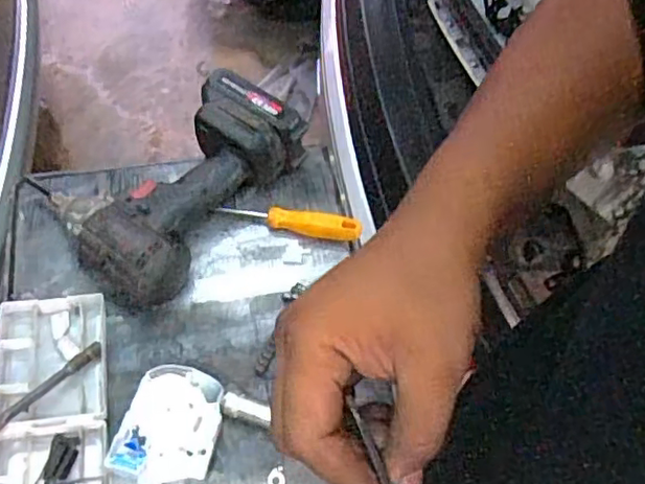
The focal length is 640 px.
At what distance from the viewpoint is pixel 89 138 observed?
1.648 meters

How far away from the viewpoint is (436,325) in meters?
0.287

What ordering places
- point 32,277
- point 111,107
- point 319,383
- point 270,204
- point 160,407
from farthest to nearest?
point 111,107 → point 270,204 → point 32,277 → point 160,407 → point 319,383

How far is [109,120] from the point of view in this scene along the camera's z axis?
1691 millimetres

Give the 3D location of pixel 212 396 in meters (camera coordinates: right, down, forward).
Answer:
(-0.088, 0.122, 0.507)

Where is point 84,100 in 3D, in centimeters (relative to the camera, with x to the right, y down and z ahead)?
(-65.8, -38.7, 171.0)

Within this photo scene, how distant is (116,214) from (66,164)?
1180mm

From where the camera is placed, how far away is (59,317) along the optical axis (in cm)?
54.5

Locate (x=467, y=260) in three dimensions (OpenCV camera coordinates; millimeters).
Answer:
(67, 9, 305)

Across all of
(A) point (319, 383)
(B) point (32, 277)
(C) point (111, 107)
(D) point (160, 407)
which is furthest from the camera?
(C) point (111, 107)

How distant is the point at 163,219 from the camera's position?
1.817 ft

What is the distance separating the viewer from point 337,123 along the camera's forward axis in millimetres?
1700

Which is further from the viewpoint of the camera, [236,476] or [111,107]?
[111,107]

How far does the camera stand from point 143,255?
0.527 meters

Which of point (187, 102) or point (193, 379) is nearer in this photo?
point (193, 379)

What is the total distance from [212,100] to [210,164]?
0.222 ft

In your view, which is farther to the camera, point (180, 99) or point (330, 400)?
point (180, 99)

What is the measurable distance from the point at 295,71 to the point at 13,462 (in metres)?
1.465

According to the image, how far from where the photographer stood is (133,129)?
1698mm

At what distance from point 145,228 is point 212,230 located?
0.081m

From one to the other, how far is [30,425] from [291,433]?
0.969 ft

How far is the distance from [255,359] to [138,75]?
146.0cm

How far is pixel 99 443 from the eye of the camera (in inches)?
19.76
